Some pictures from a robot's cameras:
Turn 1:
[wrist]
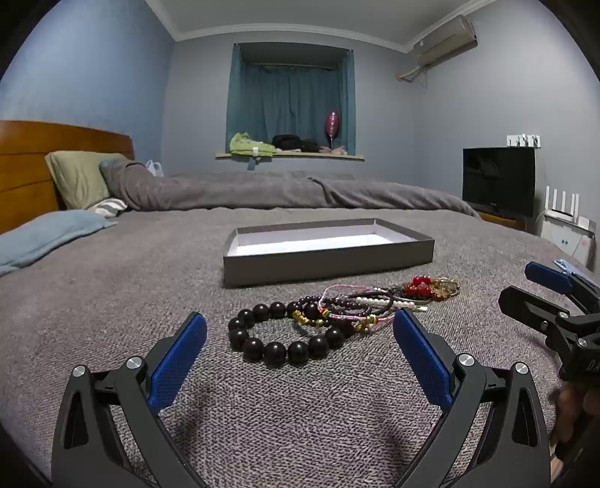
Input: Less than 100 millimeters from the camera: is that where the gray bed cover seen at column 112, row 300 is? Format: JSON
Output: {"value": false}
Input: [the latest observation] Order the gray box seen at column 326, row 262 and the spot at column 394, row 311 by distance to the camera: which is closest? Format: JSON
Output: {"value": "spot at column 394, row 311"}
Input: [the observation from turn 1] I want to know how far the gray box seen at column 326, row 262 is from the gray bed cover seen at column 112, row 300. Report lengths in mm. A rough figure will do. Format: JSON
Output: {"value_mm": 252}
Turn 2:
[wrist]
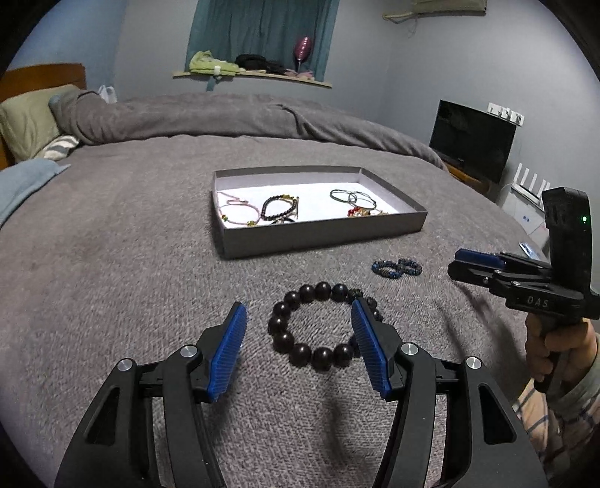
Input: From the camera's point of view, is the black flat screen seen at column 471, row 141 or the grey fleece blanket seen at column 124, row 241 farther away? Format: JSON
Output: {"value": "black flat screen"}
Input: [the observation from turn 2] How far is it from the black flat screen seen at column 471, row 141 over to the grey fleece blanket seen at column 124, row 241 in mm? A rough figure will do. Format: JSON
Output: {"value_mm": 1854}
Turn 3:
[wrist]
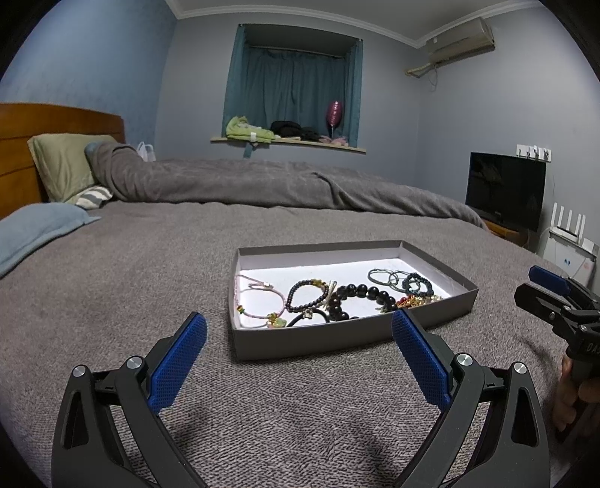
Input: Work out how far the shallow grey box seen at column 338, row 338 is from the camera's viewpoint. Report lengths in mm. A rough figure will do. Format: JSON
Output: {"value_mm": 183}
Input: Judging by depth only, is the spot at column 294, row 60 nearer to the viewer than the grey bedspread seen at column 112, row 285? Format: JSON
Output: {"value": false}
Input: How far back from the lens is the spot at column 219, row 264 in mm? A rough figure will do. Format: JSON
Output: {"value_mm": 346}
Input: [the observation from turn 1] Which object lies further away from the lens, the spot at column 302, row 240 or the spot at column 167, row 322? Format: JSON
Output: {"value": "spot at column 302, row 240"}
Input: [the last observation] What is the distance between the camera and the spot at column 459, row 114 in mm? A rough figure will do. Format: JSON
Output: {"value_mm": 1565}
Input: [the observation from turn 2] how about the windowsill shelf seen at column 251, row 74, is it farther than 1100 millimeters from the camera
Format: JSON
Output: {"value": true}
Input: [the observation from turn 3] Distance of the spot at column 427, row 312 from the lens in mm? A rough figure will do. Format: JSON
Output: {"value_mm": 204}
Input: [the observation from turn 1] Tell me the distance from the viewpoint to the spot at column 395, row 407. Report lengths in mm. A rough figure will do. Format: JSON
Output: {"value_mm": 102}
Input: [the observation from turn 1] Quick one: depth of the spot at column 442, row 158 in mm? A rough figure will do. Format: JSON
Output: {"value_mm": 1924}
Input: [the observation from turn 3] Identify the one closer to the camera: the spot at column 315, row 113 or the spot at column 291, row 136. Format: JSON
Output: {"value": "spot at column 291, row 136"}
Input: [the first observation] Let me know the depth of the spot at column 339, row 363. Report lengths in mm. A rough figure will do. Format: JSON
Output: {"value_mm": 136}
